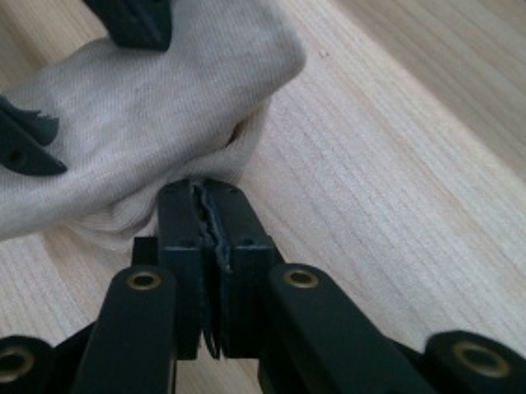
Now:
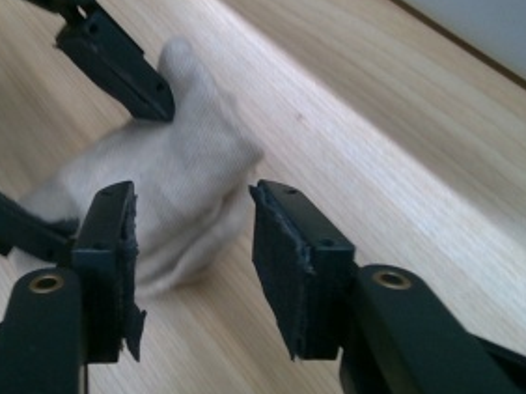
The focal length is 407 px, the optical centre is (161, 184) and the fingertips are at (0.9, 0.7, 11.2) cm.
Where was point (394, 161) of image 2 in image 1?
[430, 115]
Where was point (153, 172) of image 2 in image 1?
[154, 86]
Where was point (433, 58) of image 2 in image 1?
[485, 2]
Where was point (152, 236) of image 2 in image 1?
[145, 165]
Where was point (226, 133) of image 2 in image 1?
[262, 26]
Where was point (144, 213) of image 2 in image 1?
[136, 137]
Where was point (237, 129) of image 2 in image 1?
[279, 21]
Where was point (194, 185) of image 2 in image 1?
[211, 99]
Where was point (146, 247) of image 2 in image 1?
[134, 181]
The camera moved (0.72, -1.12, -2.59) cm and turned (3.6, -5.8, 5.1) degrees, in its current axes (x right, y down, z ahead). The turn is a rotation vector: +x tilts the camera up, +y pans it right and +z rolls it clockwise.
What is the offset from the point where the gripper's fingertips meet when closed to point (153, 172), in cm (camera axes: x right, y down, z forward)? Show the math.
In image 1: (154, 86)
Lens distortion: small
Without the rotation = (154, 86) rotated by (-3.6, 5.8, -5.1) degrees = (188, 112)
Disparity in y = 112 − 172 = -60 px
Pixels from centre = 112 − 184 = -72 px
Depth = (focal length × move down − pixels from centre × move ahead) / disparity = (407 × (-1.12) − (-72) × (-2.59)) / (-60) = (-455.84 − 186.48) / (-60) = -642.32 / (-60) = 10.7 cm
Right of the camera = (x − centre x) × depth / focal length = (153 − 161) × 10.7 / 407 = -0.2 cm
Down from the camera = (y − centre y) × depth / focal length = (172 − 184) × 10.7 / 407 = -0.3 cm
From the fingertips = (right, down, depth) − fingertips = (-0.2, -0.3, 10.7) − (0.9, 0.7, 11.2) = (-1.1, -1.0, -0.5) cm
Between the fingers? maybe
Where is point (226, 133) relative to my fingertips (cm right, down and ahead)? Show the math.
In image 1: (262, 26)
Lens distortion: small
Without the rotation = (262, 26) rotated by (-3.6, 5.8, -5.1) degrees = (290, 41)
Disparity in y = 41 − 133 = -92 px
Pixels from centre = 41 − 184 = -143 px
Depth = (focal length × move down − pixels from centre × move ahead) / disparity = (407 × (-1.12) − (-143) × (-2.59)) / (-92) = (-455.84 − 370.37) / (-92) = -826.21 / (-92) = 9.0 cm
Right of the camera = (x − centre x) × depth / focal length = (226 − 161) × 9.0 / 407 = 1.4 cm
Down from the camera = (y − centre y) × depth / focal length = (133 − 184) × 9.0 / 407 = -1.1 cm
From the fingertips = (right, down, depth) − fingertips = (1.4, -1.1, 9.0) − (0.9, 0.7, 11.2) = (0.5, -1.8, -2.2) cm
Between the fingers? no
